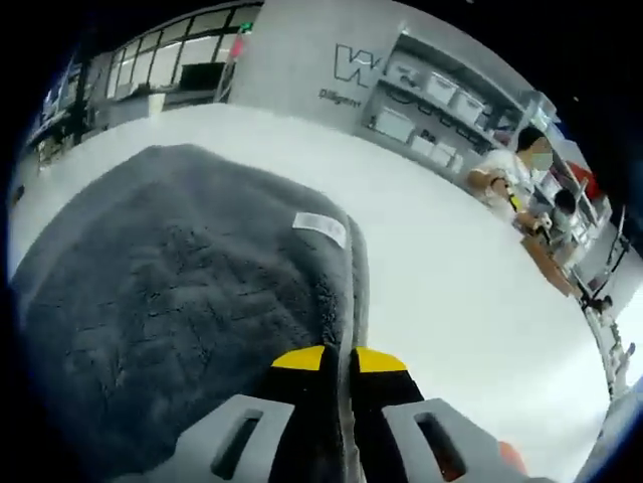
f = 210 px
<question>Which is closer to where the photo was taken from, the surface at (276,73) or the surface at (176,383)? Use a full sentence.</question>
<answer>Between the surface at (276,73) and the surface at (176,383), the one that comes first in depth is the surface at (176,383).</answer>
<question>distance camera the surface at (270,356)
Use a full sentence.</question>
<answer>The depth of the surface at (270,356) is 3.9 inches.</answer>
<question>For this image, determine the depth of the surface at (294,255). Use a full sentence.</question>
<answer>The camera's distance to the surface at (294,255) comes out to 6.0 inches.</answer>
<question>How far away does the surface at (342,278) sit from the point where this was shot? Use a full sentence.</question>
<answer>The range from the camera to the surface at (342,278) is 5.7 inches.</answer>
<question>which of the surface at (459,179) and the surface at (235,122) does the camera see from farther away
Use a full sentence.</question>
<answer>Comparing the surface at (235,122) and the surface at (459,179), the more distant object is the surface at (459,179).</answer>
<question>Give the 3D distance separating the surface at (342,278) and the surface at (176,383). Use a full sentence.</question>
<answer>The surface at (342,278) and the surface at (176,383) are 4.8 inches apart.</answer>
